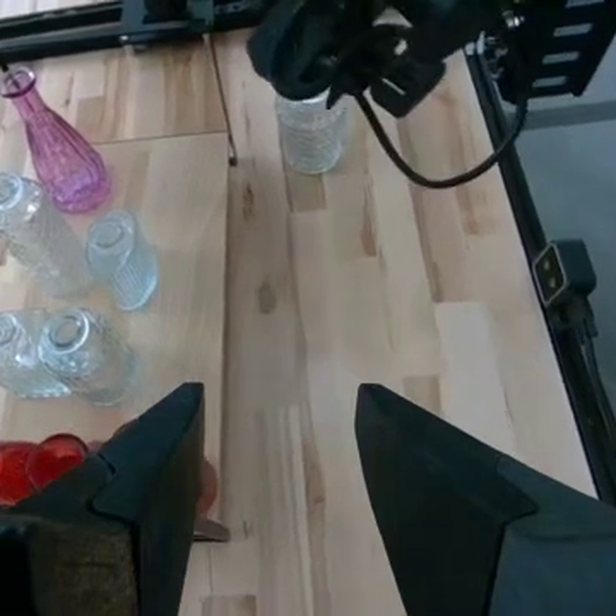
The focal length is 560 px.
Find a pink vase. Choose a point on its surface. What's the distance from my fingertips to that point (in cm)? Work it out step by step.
Where the fingertips would meet: at (289, 409), depth ≈ 11.0 cm
Pink vase: at (69, 163), depth ≈ 53.3 cm
Forward = object depth − fingertip depth = 53.3 − 11.0 = 42.3 cm
Right of the fingertips ≈ -17.3 cm
Down from the fingertips ≈ -16.3 cm
Distance = √(forward² + right² + down²) = √(42.3² + (-17.3)² + (-16.3)²) = 48.5 cm
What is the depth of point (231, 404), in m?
0.507
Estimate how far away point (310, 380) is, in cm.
50.6
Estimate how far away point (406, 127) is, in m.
0.619
